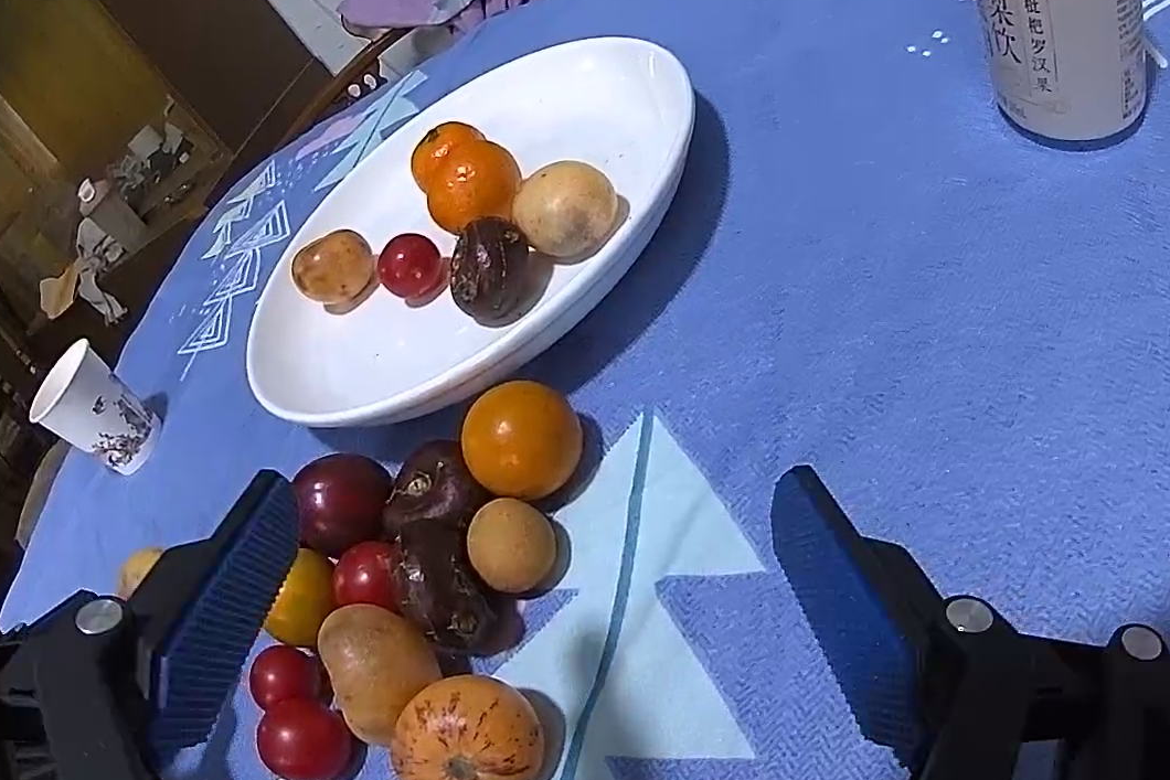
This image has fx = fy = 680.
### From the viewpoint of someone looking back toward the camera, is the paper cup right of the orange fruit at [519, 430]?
yes

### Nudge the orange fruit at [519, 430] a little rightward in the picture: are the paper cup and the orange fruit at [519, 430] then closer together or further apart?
further apart

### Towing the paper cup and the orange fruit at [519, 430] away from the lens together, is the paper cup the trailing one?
no

